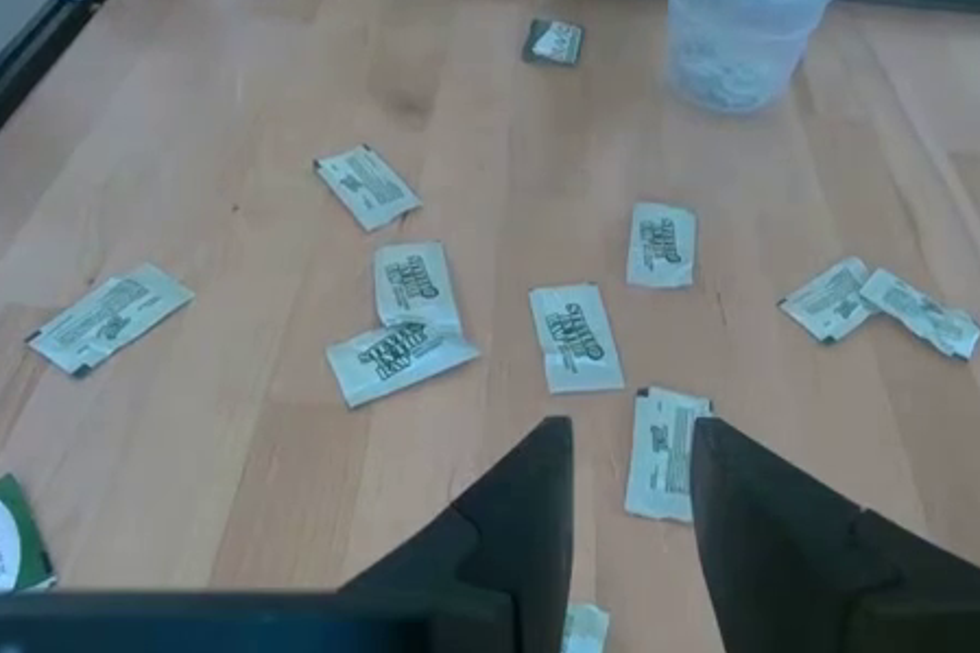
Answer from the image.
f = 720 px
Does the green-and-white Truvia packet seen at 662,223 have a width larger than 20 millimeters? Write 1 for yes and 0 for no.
1
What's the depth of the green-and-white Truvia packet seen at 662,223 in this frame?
391 millimeters
